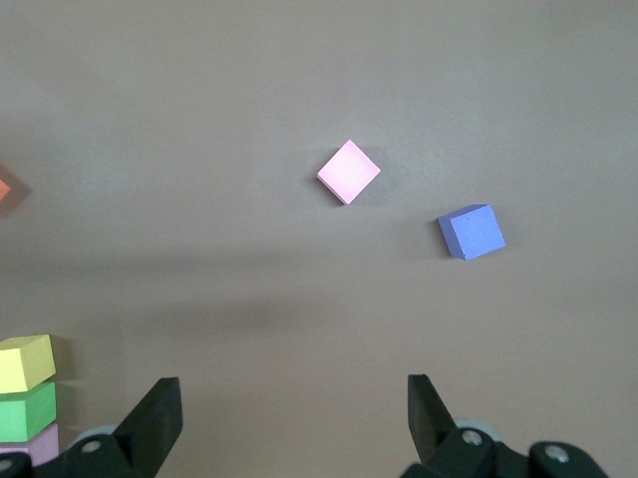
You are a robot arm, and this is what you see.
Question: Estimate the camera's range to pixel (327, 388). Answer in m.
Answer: Looks like 0.60 m.

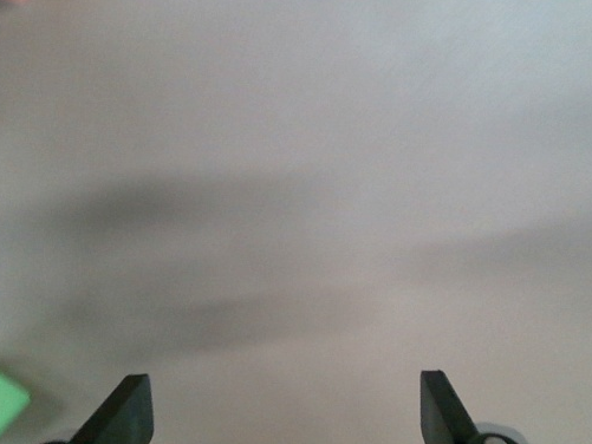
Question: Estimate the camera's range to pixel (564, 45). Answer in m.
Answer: Looks like 0.27 m.

